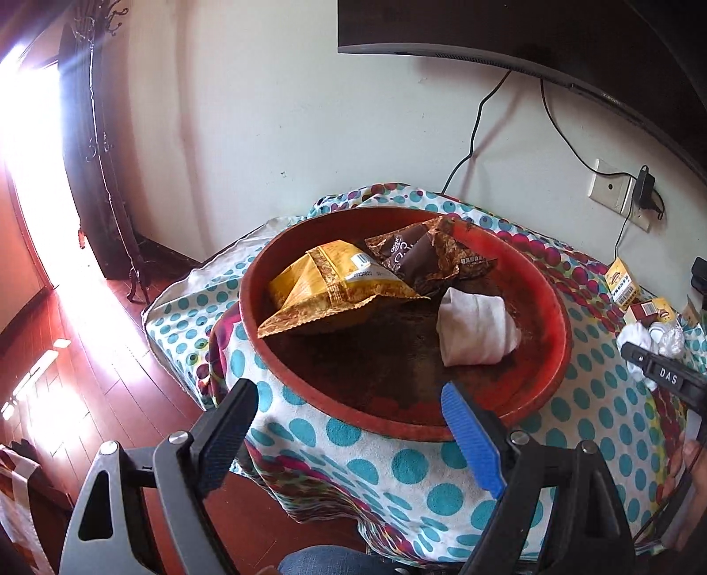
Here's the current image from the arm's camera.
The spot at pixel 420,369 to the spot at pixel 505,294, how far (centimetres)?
Roughly 16.4 centimetres.
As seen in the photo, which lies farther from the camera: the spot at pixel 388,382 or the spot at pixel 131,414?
The spot at pixel 131,414.
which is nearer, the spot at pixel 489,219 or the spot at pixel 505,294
The spot at pixel 505,294.
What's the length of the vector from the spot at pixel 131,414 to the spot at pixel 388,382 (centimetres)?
Roughly 102.4 centimetres.
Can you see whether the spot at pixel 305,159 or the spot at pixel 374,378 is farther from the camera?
The spot at pixel 305,159.
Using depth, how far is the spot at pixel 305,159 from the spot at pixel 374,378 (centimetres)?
Roughly 61.8 centimetres.
